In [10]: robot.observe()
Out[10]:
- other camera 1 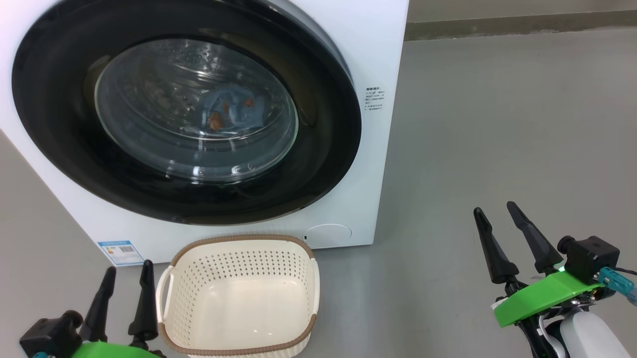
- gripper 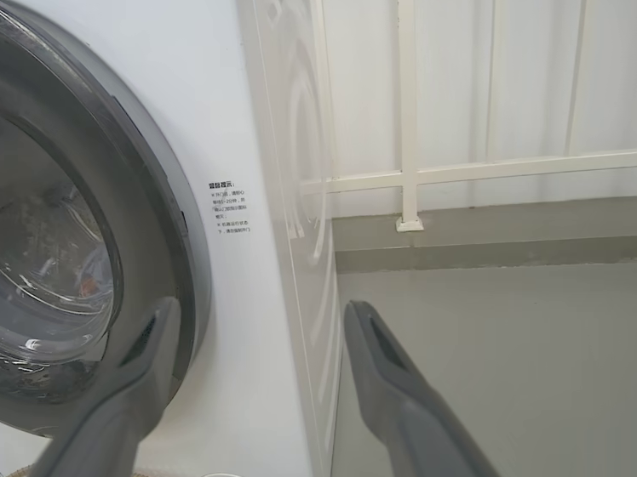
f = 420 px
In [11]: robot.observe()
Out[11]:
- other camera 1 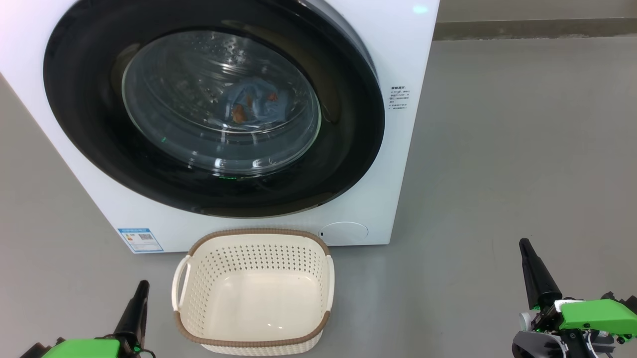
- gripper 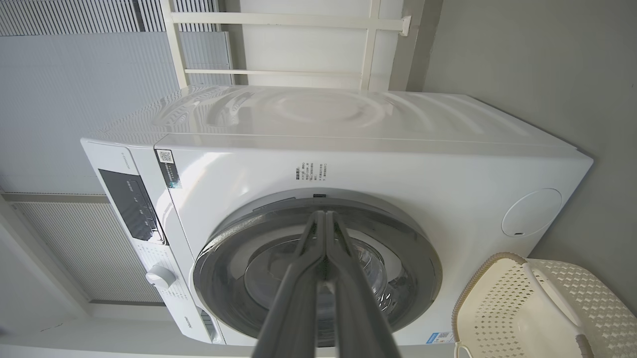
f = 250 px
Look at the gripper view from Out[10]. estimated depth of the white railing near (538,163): 41.1 in
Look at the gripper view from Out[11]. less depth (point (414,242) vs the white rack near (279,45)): point (414,242)
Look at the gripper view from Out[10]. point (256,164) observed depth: 12.3 in
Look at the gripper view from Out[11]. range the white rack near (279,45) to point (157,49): 20.1 in
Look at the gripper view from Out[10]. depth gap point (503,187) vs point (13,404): 30.6 in
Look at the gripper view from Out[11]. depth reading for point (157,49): 38.7 in
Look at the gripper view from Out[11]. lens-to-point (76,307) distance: 65.4 in
